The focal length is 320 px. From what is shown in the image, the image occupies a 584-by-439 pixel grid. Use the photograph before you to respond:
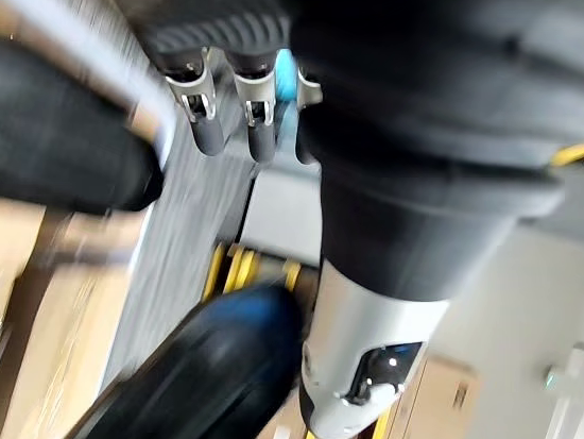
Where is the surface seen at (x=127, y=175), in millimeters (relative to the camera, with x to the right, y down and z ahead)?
(-215, -56, 434)

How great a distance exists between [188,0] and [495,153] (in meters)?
0.076

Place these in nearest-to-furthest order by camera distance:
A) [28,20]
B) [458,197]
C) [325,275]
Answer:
[458,197], [325,275], [28,20]

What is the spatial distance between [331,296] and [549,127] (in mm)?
74

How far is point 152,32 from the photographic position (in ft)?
0.301

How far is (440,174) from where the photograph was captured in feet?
0.201

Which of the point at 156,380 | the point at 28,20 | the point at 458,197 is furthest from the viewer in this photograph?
the point at 28,20

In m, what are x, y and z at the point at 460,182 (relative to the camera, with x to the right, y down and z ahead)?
(0.032, -0.007, 0.061)

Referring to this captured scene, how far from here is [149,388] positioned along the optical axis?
0.493ft

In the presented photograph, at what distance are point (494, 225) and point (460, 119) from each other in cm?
2.5

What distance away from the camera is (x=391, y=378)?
11.7 cm

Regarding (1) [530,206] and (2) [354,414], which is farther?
(2) [354,414]

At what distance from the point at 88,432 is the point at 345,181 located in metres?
0.174

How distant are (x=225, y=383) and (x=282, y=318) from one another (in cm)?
4.2

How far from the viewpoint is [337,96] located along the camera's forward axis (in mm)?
68

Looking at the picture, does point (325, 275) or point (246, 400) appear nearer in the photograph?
point (325, 275)

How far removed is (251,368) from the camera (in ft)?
0.526

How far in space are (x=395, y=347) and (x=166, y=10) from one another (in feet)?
0.388

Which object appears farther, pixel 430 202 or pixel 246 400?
pixel 246 400

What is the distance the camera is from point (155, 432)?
5.88 inches

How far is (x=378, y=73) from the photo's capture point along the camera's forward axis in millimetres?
58

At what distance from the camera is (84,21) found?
0.960 ft

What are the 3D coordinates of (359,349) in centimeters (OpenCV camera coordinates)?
(2.4, 4.6, 11.1)
